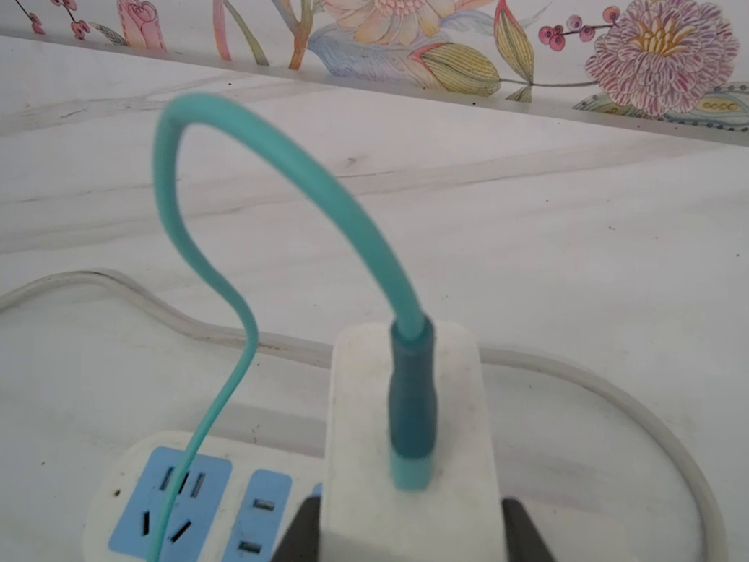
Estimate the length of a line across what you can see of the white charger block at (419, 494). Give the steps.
Real size: about 2.9 cm
Endpoints: (323, 494), (499, 494)
Apparent size = 499 - 323 = 176 px
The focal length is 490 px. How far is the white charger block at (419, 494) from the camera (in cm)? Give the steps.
Distance from the camera = focal length * real size / apparent size = 490 * 2.9 / 176 = 8.1 cm
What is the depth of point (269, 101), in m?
0.38
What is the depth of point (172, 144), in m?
0.08
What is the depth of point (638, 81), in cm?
35.3
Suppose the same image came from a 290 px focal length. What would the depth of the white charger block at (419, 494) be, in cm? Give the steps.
Distance from the camera = focal length * real size / apparent size = 290 * 2.9 / 176 = 4.8 cm
